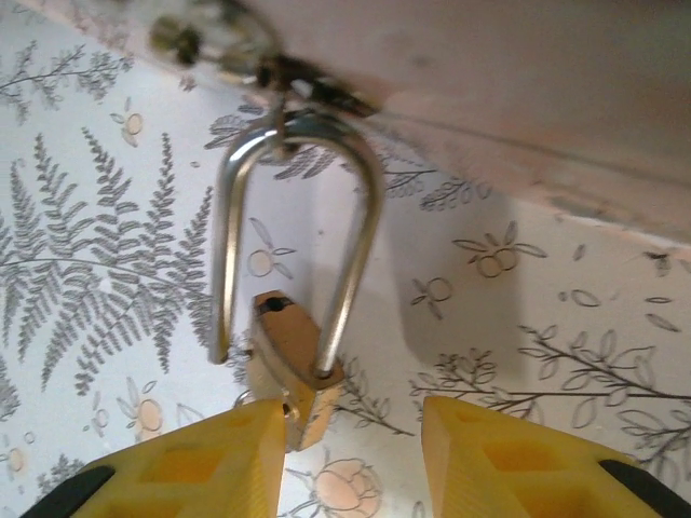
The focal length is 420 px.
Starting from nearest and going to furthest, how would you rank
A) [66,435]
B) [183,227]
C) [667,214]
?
[667,214]
[183,227]
[66,435]

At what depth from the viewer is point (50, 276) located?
164mm

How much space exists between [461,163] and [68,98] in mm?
156

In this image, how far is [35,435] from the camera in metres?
0.165

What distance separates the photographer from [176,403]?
5.29 inches

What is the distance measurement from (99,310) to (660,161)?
171 mm

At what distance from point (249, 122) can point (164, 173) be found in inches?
1.45

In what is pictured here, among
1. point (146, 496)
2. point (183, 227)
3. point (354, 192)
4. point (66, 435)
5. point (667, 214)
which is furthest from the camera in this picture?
point (66, 435)

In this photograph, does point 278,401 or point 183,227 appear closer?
point 278,401

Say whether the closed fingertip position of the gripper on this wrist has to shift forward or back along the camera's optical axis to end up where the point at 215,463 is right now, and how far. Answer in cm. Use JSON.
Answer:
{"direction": "back", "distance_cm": 2.3}

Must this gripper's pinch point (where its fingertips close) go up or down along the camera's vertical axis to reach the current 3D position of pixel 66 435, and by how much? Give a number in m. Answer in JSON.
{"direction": "down", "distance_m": 0.031}

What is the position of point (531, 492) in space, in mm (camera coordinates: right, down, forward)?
(25, 32, 58)

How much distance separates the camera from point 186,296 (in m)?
0.134

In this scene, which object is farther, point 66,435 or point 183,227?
point 66,435

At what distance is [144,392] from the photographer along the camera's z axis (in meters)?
0.141

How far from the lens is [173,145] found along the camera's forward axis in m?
0.139

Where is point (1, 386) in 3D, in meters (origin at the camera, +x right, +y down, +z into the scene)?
(-0.146, 0.054, 0.176)

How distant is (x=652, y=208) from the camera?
8.3 cm

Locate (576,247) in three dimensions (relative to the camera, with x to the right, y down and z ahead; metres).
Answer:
(0.048, -0.002, 0.089)

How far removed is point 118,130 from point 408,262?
11.8cm

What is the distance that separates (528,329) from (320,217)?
0.059m

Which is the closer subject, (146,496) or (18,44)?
(146,496)

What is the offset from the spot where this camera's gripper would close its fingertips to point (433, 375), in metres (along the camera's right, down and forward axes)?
(0.019, -0.008, 0.007)

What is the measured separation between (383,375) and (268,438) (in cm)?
3.7

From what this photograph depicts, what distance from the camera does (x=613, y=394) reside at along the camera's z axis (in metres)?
0.085

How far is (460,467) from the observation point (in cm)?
6.5

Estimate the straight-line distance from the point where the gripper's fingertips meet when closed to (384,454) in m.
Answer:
0.020
